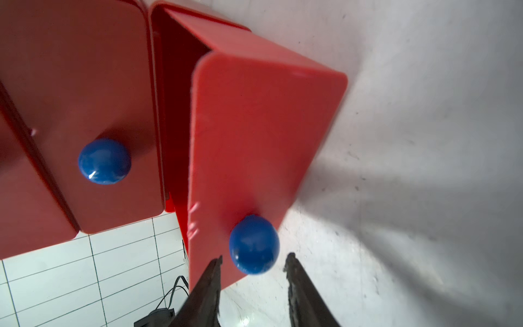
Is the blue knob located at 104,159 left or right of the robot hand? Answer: Left.
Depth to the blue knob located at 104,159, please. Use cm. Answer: 12.5 centimetres.
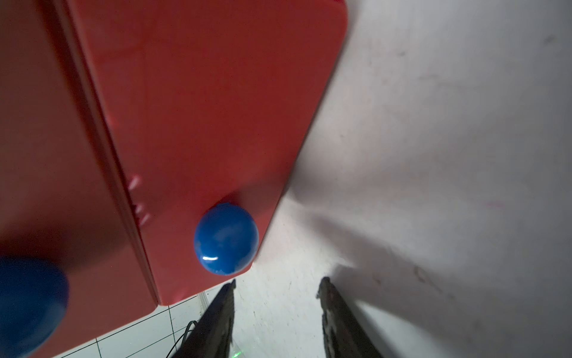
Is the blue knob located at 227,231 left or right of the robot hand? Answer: Left.
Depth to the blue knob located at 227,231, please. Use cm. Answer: 9.0 centimetres.
